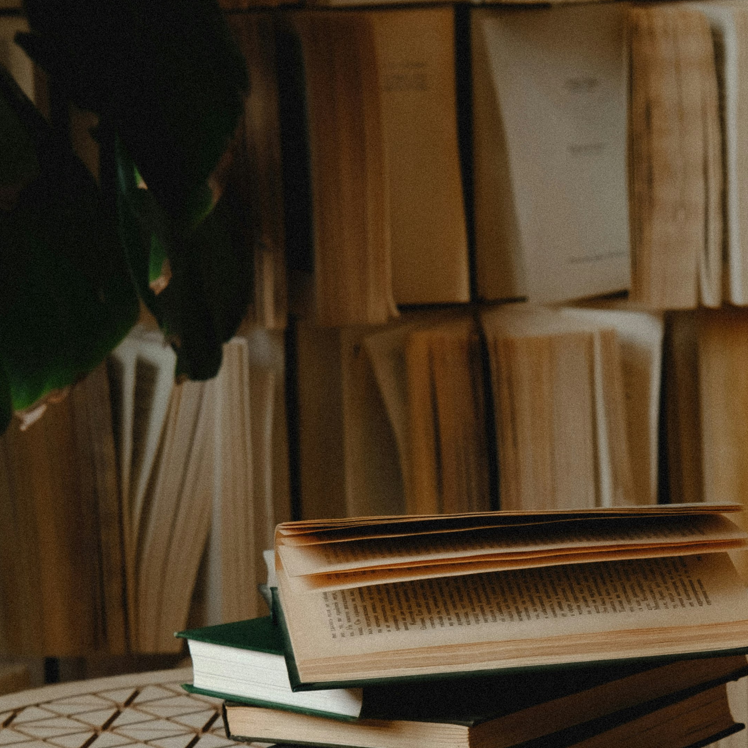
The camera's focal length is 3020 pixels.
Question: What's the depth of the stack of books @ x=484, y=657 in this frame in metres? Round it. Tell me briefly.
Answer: Roughly 1.3 m from the viewpoint.

